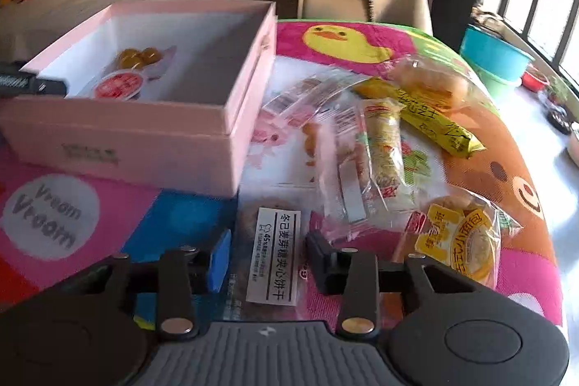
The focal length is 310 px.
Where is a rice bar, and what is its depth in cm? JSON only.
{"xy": [385, 140], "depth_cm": 20.3}
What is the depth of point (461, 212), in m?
0.139
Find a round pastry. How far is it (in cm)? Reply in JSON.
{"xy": [459, 239], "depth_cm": 13.0}
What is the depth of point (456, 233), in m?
0.133
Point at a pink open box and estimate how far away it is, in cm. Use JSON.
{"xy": [164, 132], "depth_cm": 15.9}
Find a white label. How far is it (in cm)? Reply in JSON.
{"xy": [274, 256], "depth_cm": 16.7}
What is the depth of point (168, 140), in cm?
16.2
